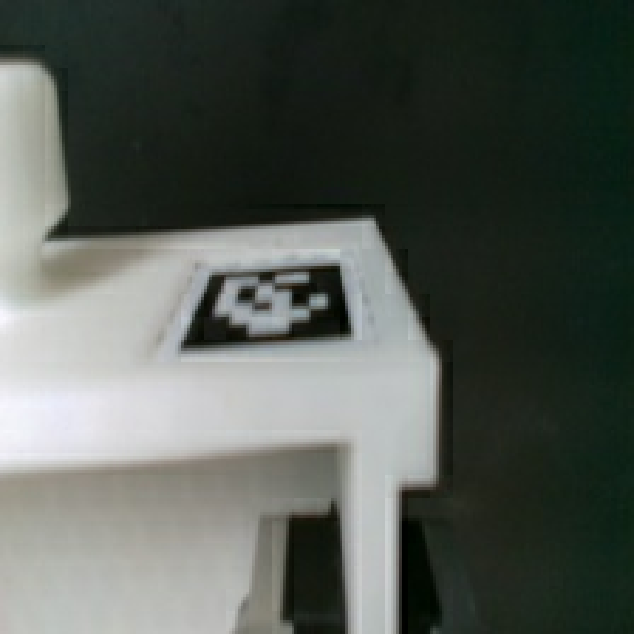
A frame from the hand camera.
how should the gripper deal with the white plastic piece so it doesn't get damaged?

hold it gently by its thin edge and don't squeeze too hard.

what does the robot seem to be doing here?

it looks like the gripper is lining up with or gripping the edge of a white plastic object.

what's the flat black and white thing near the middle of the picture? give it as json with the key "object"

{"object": "square fiducial marker"}

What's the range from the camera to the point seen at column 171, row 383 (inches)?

1.7

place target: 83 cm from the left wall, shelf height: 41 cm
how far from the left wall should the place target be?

the place target should be 83 cm from the left wall.

